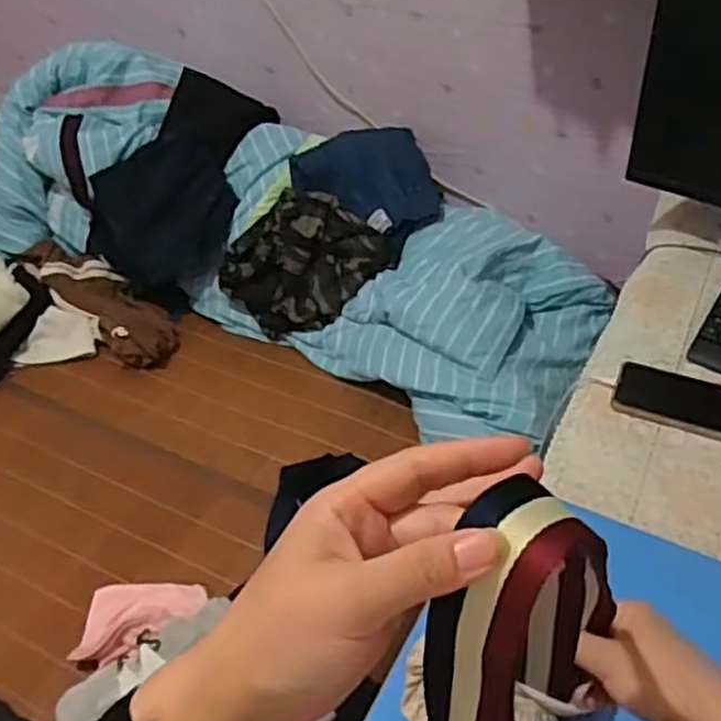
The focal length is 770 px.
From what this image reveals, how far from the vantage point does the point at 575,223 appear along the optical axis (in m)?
1.51

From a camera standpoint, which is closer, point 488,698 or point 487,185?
point 488,698

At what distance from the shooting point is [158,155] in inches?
58.05

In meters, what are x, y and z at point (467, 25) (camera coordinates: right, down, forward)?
(0.193, -0.604, 1.379)

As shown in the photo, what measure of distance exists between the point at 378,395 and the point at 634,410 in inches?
22.80

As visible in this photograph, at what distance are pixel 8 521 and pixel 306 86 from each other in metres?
1.05

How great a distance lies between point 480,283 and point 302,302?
34.8 centimetres

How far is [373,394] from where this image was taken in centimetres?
137.8

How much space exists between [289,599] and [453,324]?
1.02 metres

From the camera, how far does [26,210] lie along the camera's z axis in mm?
1615

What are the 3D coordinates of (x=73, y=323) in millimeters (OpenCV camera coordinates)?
(-557, -72, 1513)

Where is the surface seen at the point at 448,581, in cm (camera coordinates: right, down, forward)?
(3.1, 7.7, 27.1)

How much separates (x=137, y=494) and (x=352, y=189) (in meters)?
0.67

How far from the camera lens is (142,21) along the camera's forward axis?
1.75 m

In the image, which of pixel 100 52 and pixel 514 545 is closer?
pixel 514 545

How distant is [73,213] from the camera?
5.238ft

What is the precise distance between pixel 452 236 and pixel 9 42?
1303 millimetres

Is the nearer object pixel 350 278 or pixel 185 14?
pixel 350 278

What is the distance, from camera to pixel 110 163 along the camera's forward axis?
149.8cm

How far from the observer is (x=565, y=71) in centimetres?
134.6

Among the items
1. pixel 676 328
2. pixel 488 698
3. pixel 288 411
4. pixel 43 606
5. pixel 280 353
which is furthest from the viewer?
pixel 280 353

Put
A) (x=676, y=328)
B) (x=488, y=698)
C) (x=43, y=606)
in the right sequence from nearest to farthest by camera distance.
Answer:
(x=488, y=698)
(x=676, y=328)
(x=43, y=606)

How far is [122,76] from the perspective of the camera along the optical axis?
5.258ft
